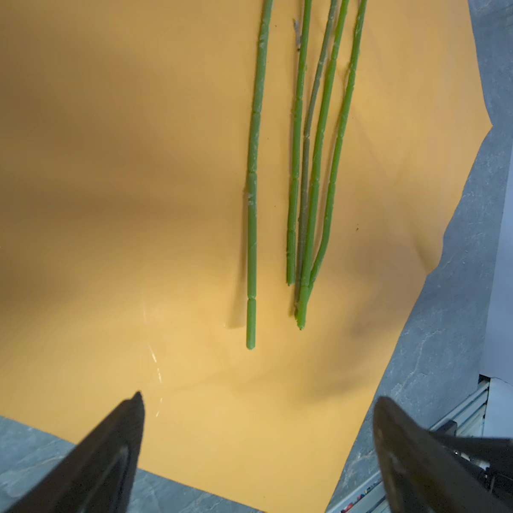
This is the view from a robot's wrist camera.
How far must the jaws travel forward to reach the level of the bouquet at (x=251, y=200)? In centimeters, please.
11.8 cm
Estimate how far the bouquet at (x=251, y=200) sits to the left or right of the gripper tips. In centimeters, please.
0.3 cm to the right
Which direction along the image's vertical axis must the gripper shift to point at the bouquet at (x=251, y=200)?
up
